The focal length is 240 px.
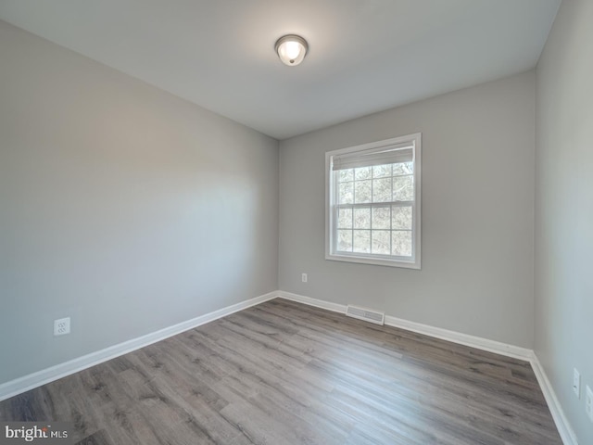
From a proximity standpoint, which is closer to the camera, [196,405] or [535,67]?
[196,405]

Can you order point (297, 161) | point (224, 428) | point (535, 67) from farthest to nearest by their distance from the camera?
point (297, 161) → point (535, 67) → point (224, 428)

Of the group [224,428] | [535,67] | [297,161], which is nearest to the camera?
[224,428]

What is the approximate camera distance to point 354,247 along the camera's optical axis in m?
3.20

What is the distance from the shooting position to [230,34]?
1.73m

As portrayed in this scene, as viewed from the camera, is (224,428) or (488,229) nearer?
(224,428)

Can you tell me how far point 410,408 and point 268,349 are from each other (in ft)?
4.04

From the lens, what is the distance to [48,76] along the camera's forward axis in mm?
1821

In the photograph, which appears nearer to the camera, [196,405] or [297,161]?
[196,405]

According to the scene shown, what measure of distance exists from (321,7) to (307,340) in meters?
2.71

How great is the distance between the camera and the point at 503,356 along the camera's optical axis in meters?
2.15

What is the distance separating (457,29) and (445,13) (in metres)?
0.20

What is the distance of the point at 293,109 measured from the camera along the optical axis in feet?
9.43

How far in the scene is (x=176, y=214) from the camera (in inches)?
103

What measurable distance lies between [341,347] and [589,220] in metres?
1.95

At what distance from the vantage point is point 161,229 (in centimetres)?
249

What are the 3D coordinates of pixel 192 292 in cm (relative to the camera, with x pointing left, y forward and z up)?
(118, 275, -79)

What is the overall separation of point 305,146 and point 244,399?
3.07 meters

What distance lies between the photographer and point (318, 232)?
11.3ft

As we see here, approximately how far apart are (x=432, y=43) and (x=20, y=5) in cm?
274

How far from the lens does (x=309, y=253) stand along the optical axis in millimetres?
3535

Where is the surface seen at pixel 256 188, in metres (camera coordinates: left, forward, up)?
(0.59, 3.54, 0.49)

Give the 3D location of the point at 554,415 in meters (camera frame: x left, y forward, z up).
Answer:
(-1.57, 1.48, -1.18)
